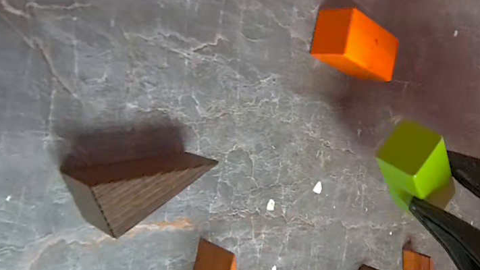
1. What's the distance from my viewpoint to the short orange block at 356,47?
11.5 inches.
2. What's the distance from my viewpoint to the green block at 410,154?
10.4 inches.
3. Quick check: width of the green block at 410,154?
1.5 inches.
